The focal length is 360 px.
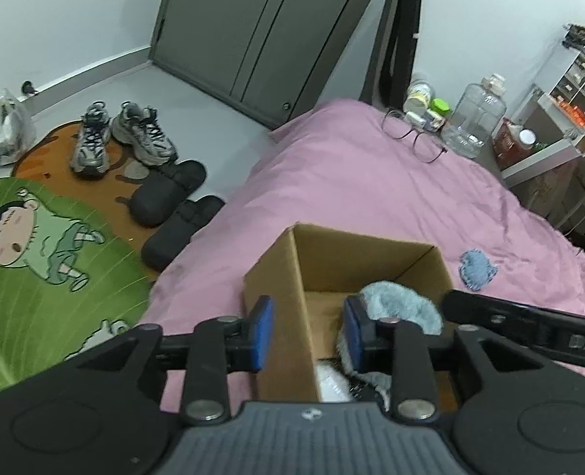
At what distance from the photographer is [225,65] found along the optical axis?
1.297 meters

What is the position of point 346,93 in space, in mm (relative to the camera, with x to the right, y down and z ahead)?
(189, -516, 1213)

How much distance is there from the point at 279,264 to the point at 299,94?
115.5cm

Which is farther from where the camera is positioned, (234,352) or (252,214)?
(252,214)

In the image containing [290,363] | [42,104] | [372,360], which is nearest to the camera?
[372,360]

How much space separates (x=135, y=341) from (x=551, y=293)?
668 millimetres

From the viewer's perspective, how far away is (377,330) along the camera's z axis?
109 mm

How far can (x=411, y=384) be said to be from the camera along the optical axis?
0.069 m

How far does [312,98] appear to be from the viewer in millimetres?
1261

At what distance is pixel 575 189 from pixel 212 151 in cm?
125.2

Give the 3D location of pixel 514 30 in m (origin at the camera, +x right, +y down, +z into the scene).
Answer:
(0.698, -0.648, 0.843)

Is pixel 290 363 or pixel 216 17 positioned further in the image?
pixel 216 17

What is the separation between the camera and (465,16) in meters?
0.886

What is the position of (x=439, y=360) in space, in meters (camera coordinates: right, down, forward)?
(0.041, 0.036, 0.092)

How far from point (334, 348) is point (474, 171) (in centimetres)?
56.2

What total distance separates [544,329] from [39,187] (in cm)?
104.5

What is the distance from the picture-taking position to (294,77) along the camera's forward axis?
123.7cm

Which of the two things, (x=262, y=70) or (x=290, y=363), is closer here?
(x=290, y=363)

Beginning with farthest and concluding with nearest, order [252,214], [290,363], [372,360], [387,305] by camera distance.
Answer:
[252,214] > [387,305] > [290,363] > [372,360]

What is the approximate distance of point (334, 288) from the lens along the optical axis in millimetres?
355

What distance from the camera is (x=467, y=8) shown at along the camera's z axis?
0.868 m

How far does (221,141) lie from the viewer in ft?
4.028

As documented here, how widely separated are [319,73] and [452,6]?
528mm
